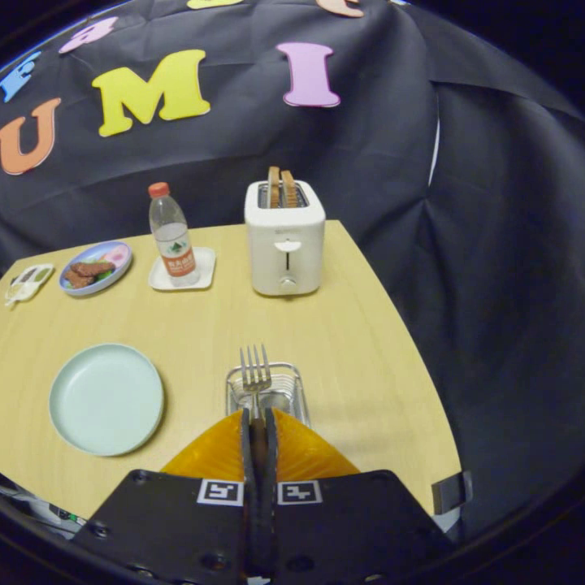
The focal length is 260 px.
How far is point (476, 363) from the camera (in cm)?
55.2
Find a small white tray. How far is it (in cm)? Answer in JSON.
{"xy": [161, 283], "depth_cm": 50.9}
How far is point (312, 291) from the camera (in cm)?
44.5
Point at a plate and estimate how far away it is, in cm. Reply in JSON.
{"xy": [114, 253], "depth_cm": 59.4}
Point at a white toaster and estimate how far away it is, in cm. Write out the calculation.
Pixel: (283, 228)
Endpoints: (249, 238), (324, 237)
Apparent size = sqrt((324 - 249)^2 + (238 - 237)^2) = 75 px
Real size: about 10.9 cm
Distance = focal length * real size / apparent size = 260 * 10.9 / 75 = 37.8 cm
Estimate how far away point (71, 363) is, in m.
0.330
